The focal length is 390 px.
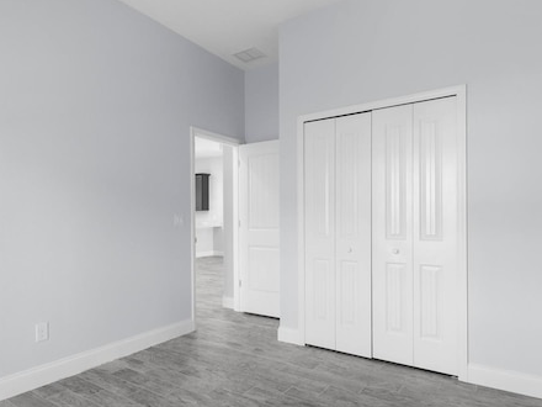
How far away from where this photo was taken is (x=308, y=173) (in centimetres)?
380

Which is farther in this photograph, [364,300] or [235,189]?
[235,189]

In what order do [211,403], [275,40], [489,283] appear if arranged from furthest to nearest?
[275,40]
[489,283]
[211,403]

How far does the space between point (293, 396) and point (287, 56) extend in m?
3.09

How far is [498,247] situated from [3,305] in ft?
11.5

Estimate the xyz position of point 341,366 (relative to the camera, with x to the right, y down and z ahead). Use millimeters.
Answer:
(575, 1355, 3252)

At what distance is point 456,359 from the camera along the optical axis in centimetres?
306

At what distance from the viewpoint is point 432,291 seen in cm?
319

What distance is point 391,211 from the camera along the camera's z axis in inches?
133

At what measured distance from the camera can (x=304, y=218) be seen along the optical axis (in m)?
3.82

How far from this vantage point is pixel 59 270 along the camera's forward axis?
287 cm

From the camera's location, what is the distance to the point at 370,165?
3.48m

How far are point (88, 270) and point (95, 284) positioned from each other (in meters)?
0.14

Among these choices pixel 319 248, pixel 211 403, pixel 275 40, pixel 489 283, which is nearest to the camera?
pixel 211 403

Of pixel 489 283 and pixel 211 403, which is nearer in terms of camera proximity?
pixel 211 403

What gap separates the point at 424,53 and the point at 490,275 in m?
1.77

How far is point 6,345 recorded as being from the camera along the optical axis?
250cm

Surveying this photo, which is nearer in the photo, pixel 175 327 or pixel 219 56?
pixel 175 327

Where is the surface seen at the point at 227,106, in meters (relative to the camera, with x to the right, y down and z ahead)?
(-0.55, -1.19, 4.80)

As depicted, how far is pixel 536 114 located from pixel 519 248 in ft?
3.01

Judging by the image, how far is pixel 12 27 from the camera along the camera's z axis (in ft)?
8.61

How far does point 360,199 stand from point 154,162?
1974mm

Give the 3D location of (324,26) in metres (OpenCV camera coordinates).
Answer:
(0.48, -1.64, 3.77)
